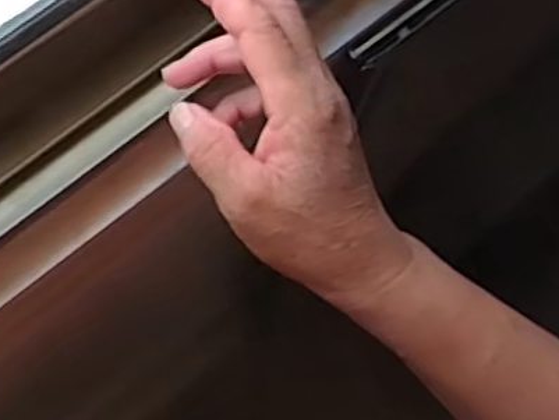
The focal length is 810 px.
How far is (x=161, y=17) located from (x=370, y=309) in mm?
191

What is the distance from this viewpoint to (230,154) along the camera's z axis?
317 mm

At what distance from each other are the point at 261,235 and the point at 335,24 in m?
0.156

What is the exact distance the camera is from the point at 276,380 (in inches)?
42.66

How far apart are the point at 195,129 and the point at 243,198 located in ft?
0.125

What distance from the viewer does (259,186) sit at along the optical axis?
312 millimetres

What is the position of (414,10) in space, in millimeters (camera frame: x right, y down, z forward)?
(69, -105, 443)

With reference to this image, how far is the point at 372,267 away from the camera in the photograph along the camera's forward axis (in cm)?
32.3

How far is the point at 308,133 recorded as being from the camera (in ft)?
1.012

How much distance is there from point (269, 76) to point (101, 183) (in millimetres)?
117

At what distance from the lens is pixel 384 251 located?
32.6 cm

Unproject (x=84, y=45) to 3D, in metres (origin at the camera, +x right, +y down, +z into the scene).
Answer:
(-0.104, -0.086, 0.417)

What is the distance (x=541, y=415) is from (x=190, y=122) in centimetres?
18.9

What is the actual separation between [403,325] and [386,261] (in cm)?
2.9

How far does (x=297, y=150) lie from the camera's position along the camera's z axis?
1.014 feet

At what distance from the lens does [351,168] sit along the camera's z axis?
1.045 ft

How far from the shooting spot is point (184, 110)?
0.336 meters

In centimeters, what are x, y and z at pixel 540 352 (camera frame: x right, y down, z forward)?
(10.7, 6.0, 34.9)
